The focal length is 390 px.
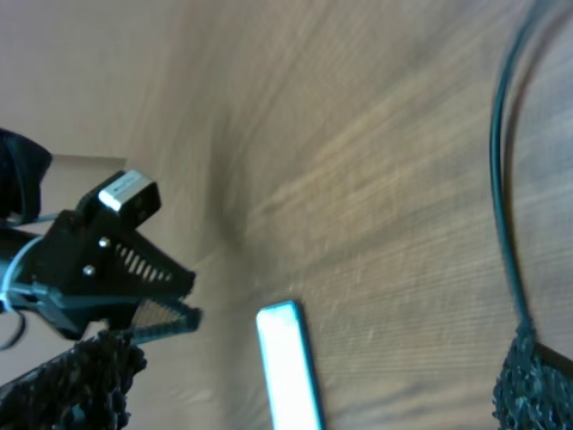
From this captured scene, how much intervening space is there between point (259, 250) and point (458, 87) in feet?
0.785

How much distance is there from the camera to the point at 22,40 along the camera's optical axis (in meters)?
0.619

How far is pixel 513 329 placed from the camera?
0.166m

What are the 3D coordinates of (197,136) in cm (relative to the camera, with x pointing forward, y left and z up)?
(52.1, 11.6, 10.3)

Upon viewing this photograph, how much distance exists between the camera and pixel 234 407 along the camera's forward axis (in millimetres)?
435

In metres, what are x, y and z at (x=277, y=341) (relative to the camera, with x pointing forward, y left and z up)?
(0.345, 0.007, -0.112)

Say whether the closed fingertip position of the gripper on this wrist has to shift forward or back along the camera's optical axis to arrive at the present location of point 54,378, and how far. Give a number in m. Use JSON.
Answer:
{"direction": "back", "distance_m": 0.020}

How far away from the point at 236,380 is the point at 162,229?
0.334 metres

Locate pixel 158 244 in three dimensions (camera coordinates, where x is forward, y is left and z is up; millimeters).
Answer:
(712, 227, -52)

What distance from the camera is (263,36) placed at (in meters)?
0.362

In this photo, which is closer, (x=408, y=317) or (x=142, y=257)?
(x=408, y=317)

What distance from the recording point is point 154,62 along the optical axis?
70.4cm

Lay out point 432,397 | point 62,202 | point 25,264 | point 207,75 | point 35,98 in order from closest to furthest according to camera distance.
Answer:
point 432,397 → point 25,264 → point 207,75 → point 35,98 → point 62,202

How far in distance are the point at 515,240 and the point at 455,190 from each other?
0.127 feet

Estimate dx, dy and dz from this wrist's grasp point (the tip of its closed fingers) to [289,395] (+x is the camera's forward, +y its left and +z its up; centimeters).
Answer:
(23.6, 0.5, -12.0)

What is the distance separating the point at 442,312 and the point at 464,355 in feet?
0.077

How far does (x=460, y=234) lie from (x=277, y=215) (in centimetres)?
18.3

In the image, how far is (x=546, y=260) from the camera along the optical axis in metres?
0.154

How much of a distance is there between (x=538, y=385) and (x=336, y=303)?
0.202m

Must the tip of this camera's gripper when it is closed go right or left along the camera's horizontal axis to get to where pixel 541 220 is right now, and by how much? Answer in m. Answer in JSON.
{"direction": "right", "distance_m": 0.100}

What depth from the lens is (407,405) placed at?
22.1 cm

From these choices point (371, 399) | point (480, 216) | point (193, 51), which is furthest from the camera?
point (193, 51)

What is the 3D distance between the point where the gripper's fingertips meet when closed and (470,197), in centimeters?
12.8

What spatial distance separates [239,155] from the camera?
0.411 m

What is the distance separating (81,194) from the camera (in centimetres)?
98.7

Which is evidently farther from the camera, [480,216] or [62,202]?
[62,202]

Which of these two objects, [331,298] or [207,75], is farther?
[207,75]
